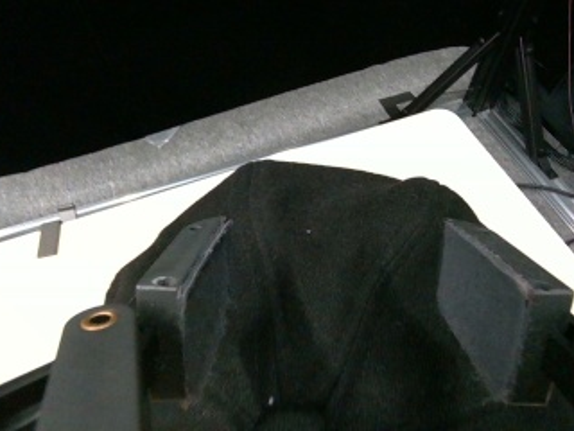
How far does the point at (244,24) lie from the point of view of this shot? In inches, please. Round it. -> About 42 in.
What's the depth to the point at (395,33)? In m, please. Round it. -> About 1.29 m.
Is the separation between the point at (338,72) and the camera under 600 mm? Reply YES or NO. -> NO.
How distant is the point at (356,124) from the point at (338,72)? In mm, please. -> About 219 mm.
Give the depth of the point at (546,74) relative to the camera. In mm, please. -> About 1305 mm.
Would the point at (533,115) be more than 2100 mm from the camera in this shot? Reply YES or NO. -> NO.
